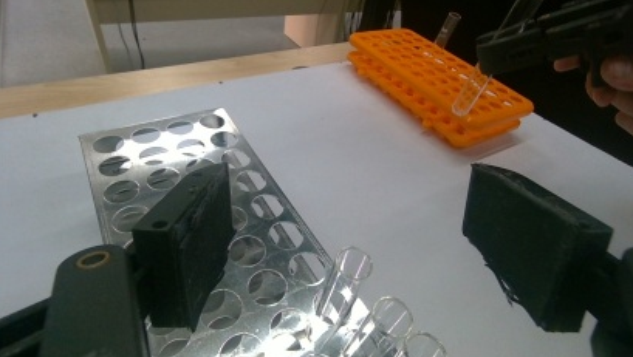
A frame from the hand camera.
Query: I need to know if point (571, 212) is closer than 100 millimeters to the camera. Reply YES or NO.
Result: YES
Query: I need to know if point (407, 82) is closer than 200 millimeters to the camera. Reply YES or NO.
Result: NO
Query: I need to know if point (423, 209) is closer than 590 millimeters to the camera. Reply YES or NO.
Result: YES
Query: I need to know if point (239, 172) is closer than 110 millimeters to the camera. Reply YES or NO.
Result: NO
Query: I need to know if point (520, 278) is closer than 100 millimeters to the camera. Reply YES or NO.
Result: YES
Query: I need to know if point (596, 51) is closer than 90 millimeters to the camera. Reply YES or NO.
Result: NO
